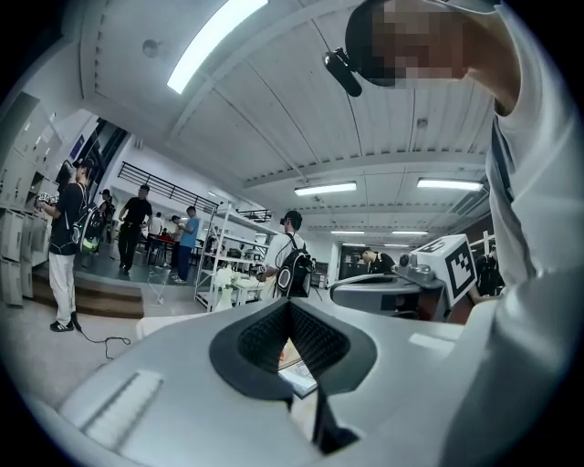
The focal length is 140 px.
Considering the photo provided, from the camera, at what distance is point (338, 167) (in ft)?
6.917

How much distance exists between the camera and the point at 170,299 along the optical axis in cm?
188.2

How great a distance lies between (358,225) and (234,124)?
16.079ft

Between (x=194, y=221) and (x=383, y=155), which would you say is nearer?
(x=383, y=155)

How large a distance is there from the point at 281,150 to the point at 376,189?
2.218 m

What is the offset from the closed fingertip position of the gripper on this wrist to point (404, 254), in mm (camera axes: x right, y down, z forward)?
(164, -18, 58)

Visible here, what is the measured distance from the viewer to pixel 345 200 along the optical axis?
3.547 meters

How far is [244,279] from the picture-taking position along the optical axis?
1.948m

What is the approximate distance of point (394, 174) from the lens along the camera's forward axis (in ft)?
6.957

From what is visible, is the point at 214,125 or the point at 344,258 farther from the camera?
the point at 344,258

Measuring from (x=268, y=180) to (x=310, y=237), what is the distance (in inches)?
114.05

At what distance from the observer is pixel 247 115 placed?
148.9cm

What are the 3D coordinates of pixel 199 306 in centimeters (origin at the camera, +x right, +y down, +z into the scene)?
(-163.9, 139.7, 207.5)

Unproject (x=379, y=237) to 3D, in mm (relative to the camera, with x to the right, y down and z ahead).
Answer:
(3465, 255, 4729)

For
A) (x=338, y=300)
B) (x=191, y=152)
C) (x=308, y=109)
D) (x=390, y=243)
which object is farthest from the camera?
(x=390, y=243)

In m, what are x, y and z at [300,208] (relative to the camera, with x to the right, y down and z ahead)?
(0.392, -0.753, 4.515)

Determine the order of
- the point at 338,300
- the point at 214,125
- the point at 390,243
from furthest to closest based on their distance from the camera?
the point at 390,243 > the point at 214,125 > the point at 338,300

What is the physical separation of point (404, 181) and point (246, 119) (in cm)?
304.9

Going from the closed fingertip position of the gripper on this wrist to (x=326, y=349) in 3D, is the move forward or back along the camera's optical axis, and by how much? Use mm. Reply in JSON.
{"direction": "back", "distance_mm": 49}

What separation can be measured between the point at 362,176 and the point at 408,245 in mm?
4130

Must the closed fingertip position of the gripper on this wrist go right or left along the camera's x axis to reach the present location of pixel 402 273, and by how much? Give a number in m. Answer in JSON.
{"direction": "right", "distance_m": 0.154}

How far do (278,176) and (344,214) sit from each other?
245.6cm

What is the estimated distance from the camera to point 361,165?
1.920m

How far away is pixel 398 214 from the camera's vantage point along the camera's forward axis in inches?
138.43

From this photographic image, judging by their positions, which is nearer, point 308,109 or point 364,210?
point 308,109

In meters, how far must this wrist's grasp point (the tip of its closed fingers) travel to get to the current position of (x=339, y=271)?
5.637

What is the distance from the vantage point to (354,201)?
3.495 m
